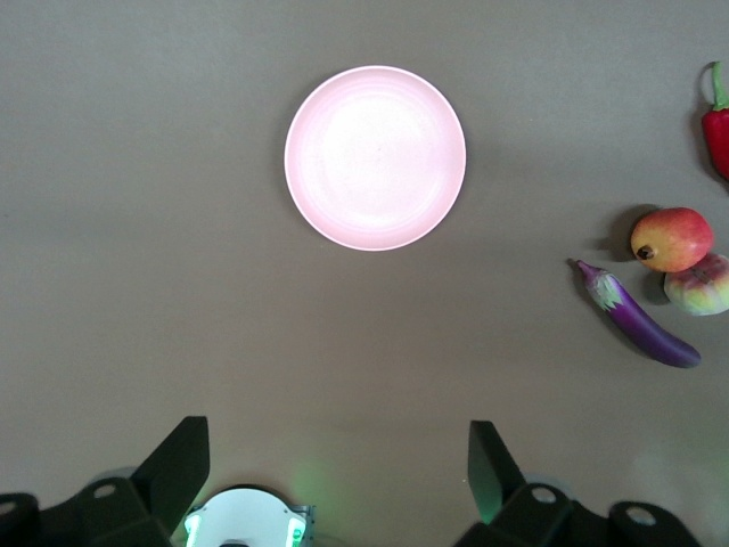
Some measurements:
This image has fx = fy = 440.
Estimate how far from the lens the red chili pepper is. Use centimetres. No need to be exact.
Answer: 49
Which is the far one, the eggplant or the pink plate?
Answer: eggplant
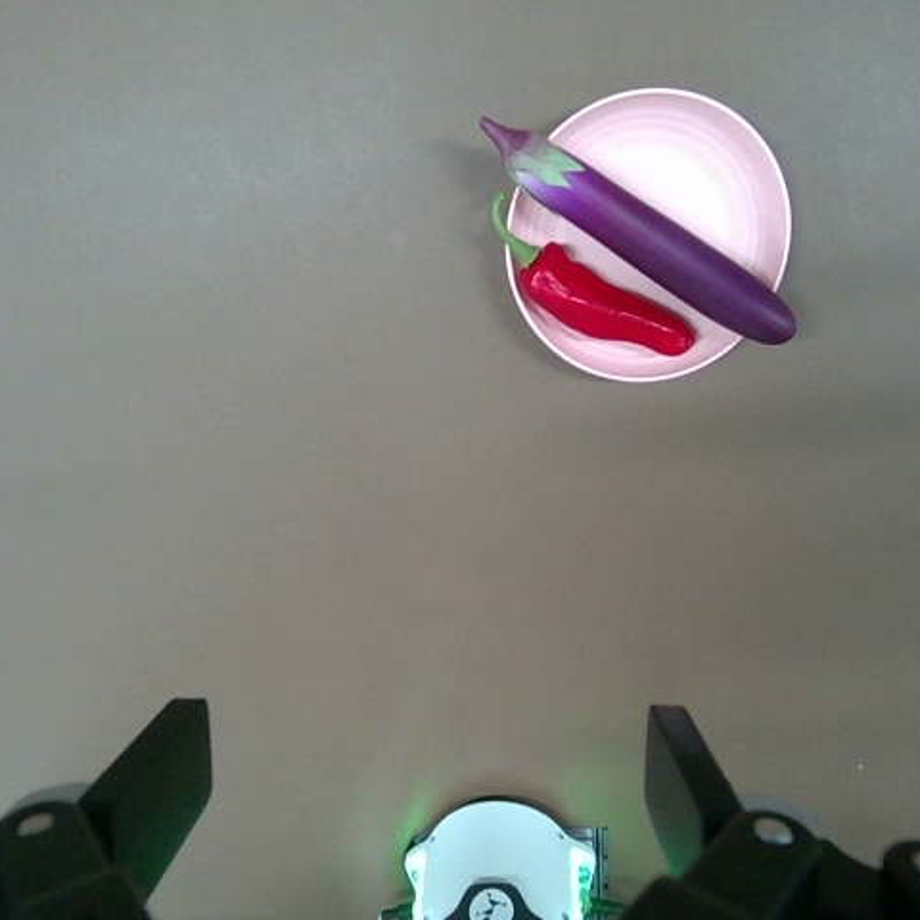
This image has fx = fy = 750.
Estimate how far from the lens the long purple eggplant is. Use centimetres. No need to be exact.
Answer: 49
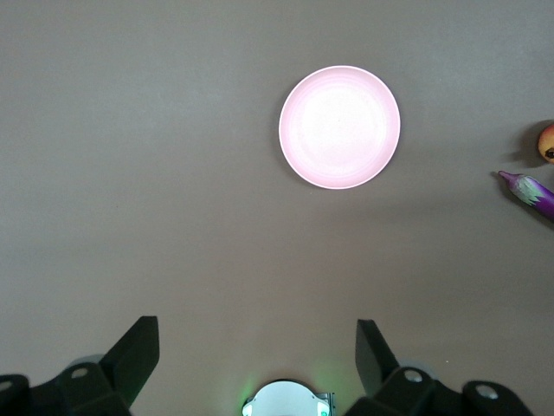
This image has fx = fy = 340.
Estimate how far from the lens the pink plate is. Use centimetres. No need to be exact.
Answer: 57
